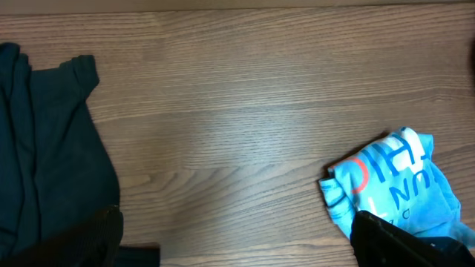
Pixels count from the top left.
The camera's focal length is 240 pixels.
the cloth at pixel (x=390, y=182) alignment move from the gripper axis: right: 21 cm, then down: 14 cm
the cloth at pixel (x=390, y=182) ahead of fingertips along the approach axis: 20 cm
